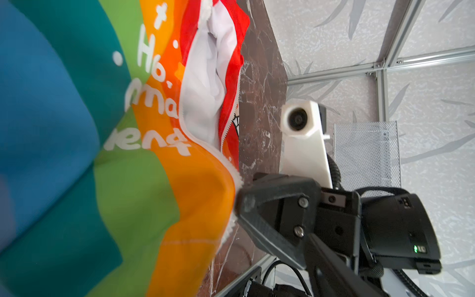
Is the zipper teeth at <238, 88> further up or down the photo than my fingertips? Up
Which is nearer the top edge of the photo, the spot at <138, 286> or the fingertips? The fingertips
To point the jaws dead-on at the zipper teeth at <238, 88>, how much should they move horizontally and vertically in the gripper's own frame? Right: 0.7 centimeters, then up: 4.2 centimeters
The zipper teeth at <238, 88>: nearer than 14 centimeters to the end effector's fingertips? No
